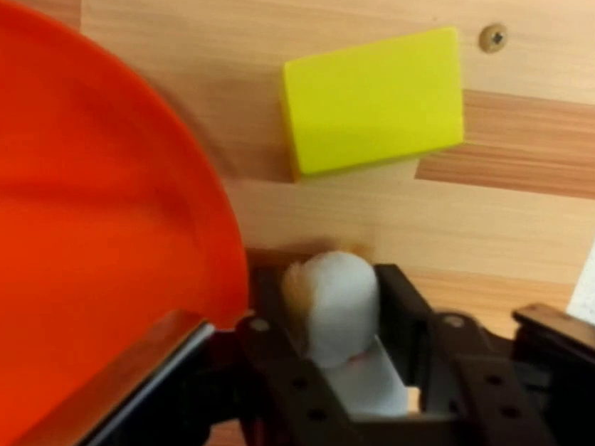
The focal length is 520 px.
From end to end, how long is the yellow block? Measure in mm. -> Approx. 43 millimeters
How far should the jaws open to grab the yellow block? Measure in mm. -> Approx. 30 millimeters
